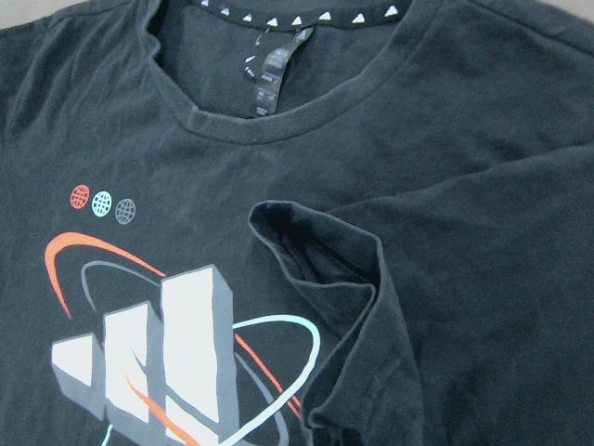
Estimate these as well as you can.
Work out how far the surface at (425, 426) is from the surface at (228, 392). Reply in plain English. Best guess: 105 mm.
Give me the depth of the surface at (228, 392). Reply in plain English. Looks like 236 mm.
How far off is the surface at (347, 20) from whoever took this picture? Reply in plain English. That's 249 mm.
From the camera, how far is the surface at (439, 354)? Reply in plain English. Maybe 196 mm.
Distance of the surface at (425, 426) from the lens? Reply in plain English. Approximately 190 mm.
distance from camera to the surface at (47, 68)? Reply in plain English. Estimated at 341 mm.
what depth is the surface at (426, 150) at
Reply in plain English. 219 mm or so.
